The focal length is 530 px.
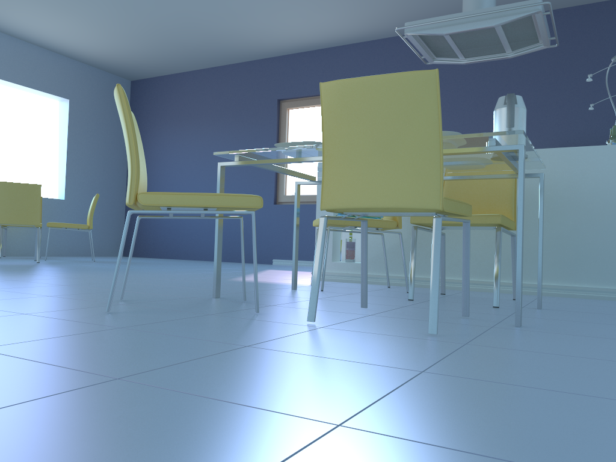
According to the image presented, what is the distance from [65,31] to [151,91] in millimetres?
1620

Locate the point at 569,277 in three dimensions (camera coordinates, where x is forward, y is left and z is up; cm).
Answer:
(282, -138, -25)

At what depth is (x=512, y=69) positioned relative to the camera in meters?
5.11

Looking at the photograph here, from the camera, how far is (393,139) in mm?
1470

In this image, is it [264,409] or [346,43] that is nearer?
[264,409]

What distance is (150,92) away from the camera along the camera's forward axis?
740cm

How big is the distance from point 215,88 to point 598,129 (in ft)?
14.5

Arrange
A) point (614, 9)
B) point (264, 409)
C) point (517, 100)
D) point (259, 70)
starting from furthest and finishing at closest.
point (259, 70), point (614, 9), point (517, 100), point (264, 409)

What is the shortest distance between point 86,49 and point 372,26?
136 inches

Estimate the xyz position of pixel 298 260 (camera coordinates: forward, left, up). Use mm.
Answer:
(6138, 107, -343)

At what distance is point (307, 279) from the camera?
12.0ft

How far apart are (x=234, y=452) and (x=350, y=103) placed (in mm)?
1130

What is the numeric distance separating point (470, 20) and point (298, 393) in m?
2.95

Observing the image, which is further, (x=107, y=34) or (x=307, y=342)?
(x=107, y=34)

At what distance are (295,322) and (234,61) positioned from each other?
18.6ft

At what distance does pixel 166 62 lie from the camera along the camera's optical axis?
676cm

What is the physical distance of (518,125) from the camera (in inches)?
77.5

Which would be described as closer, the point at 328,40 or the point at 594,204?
the point at 594,204

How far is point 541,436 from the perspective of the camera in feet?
2.11

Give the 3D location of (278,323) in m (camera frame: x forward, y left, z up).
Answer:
(1.52, 0.08, -0.26)

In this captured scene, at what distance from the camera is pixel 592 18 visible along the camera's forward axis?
15.7 feet

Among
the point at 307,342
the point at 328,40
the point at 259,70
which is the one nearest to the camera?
the point at 307,342

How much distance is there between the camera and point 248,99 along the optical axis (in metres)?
6.59
